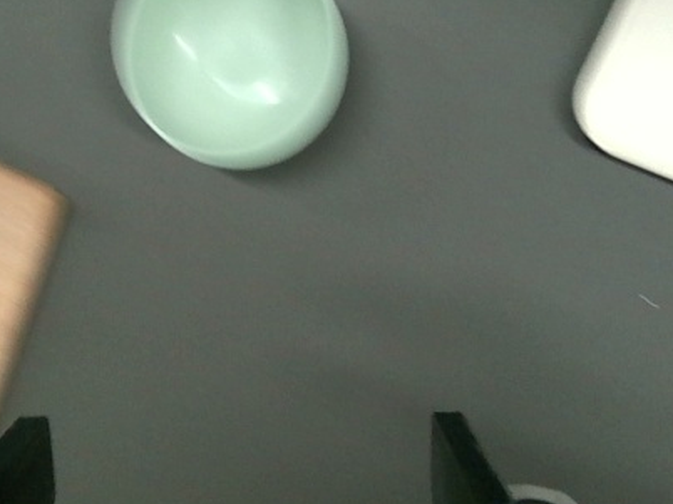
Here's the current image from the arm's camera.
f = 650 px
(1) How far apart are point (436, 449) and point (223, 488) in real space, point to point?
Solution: about 40.4 centimeters
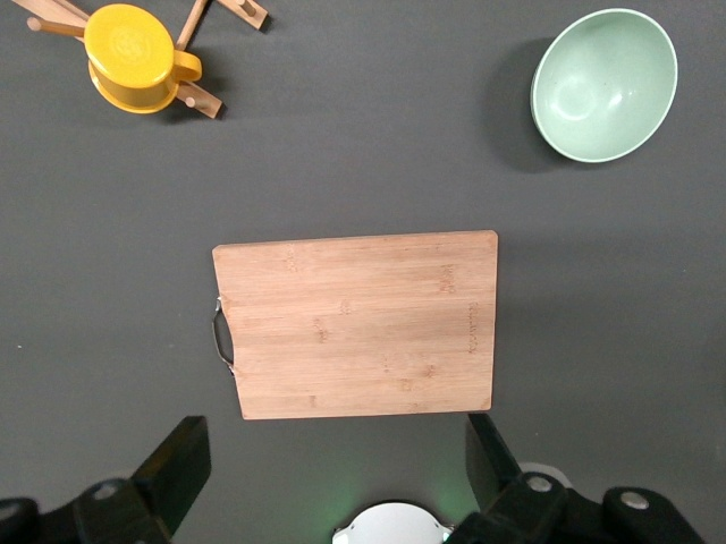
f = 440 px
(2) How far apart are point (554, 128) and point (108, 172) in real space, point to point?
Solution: about 49.1 centimeters
